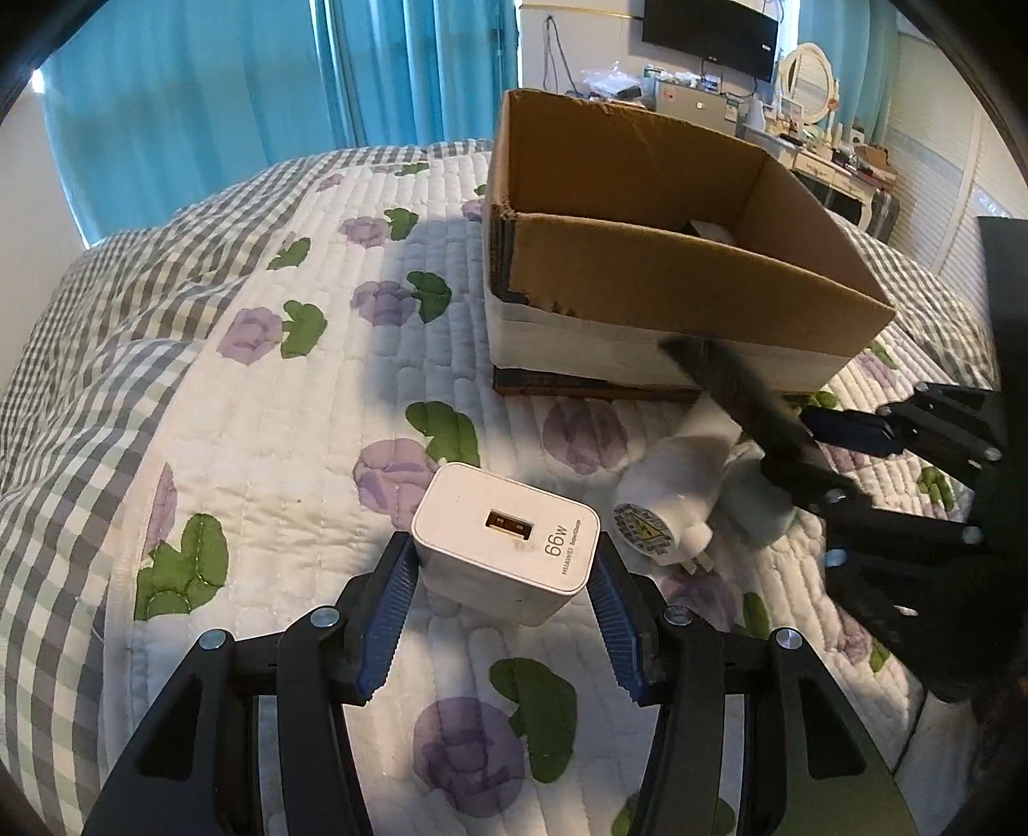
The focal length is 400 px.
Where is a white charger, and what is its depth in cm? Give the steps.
Position in the image: (508, 550)
Edges: (414, 517), (588, 576)
Span in pixels = √((588 - 414)² + (576 - 517)²) = 184 px
Physical span ≈ 4.8 cm
Distance from the camera = focal length · physical span / span in pixels = 400 · 4.8 / 184 = 10.4 cm
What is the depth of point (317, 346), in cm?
18.4
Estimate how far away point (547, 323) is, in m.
0.15
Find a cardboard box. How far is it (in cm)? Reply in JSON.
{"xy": [594, 193], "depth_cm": 26.4}
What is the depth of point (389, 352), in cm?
19.8
